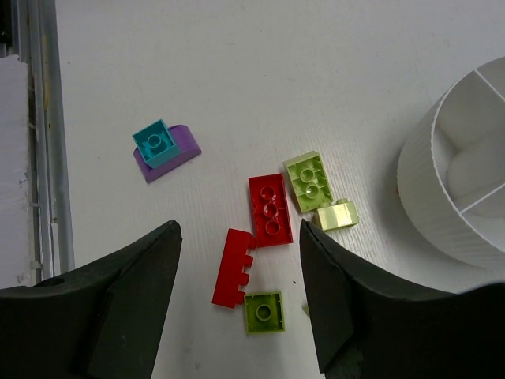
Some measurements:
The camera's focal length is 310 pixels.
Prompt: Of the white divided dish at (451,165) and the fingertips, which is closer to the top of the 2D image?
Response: the white divided dish at (451,165)

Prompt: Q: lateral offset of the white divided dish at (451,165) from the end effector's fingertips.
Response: 6.8 inches to the right

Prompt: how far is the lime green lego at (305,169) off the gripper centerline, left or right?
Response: 2.1 inches to the right

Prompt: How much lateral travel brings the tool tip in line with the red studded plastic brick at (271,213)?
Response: 0.9 inches to the right

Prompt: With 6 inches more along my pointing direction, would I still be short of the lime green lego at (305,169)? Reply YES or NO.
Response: NO

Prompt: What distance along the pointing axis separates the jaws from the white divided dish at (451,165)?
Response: ~3.9 inches

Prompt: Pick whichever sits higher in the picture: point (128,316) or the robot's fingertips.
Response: the robot's fingertips

